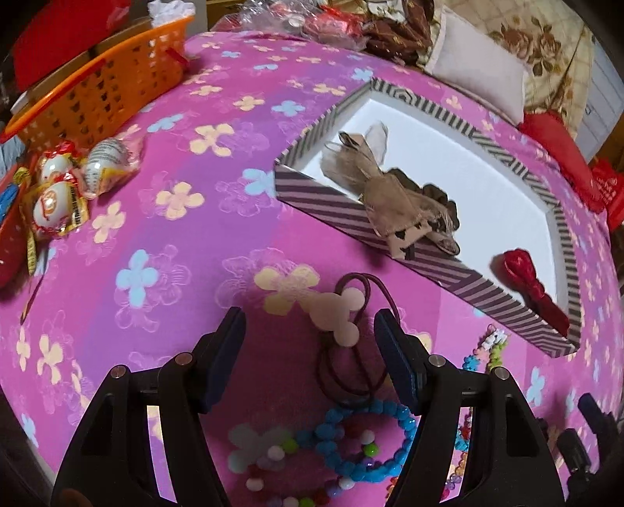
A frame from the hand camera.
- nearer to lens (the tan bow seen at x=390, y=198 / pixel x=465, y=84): tan bow seen at x=390, y=198
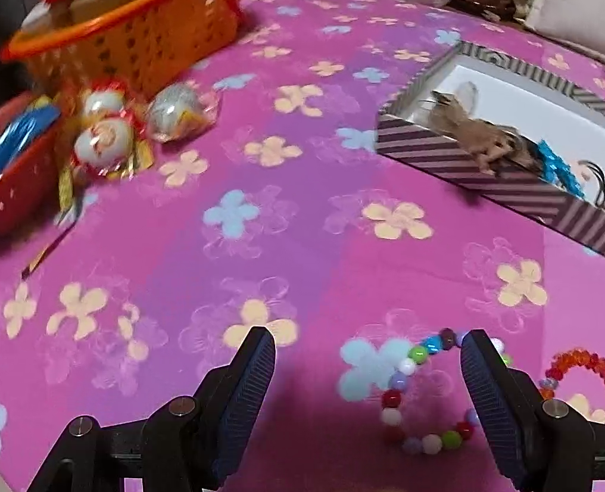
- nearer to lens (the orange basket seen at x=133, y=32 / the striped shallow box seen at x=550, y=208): striped shallow box
